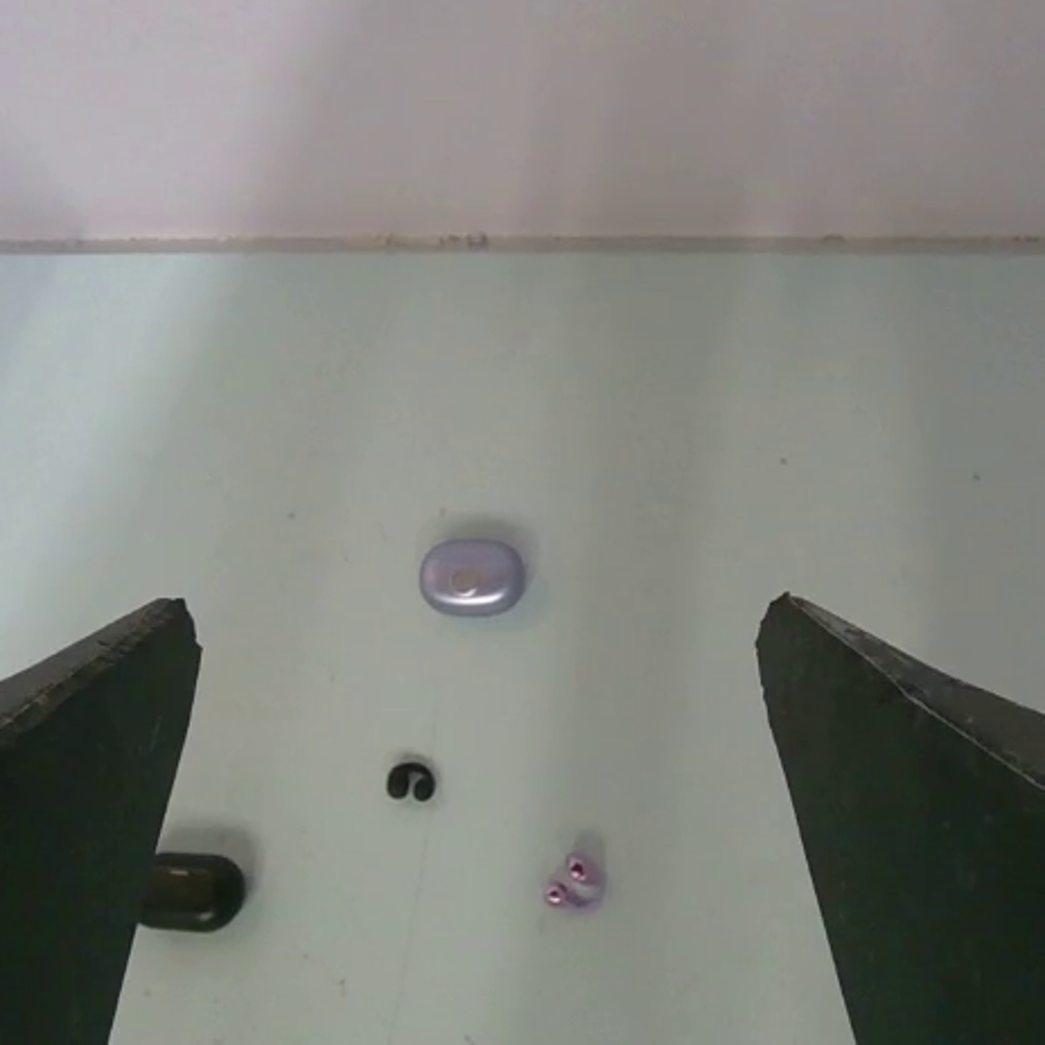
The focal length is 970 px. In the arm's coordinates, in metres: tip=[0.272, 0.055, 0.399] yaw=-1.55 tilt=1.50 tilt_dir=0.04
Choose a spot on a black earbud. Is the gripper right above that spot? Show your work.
Black earbud: pixel (409, 784)
Spot straight below the gripper: (649, 1004)
Gap right in the image ~ -0.120 m
Gap up in the image ~ 0.112 m
Image right, in the arm's axes = (cos(yaw), sin(yaw)) = (cos(-1.55), sin(-1.55)) = (0.021, -1.000)
Image up, in the arm's axes = (-sin(yaw), cos(yaw)) = (1.000, 0.021)
Move = gap right * image right + gap up * image up = -0.120 * (0.021, -1.000) + 0.112 * (1.000, 0.021) = (0.109, 0.122) m
Target = tip + move = (0.272, 0.055) + (0.109, 0.122) = (0.381, 0.177) m
Distance to move = sqrt(0.109**2 + 0.122**2) = 0.164 m
Lined up (within 0.02 m)? 0.164 >= 0.02, so no
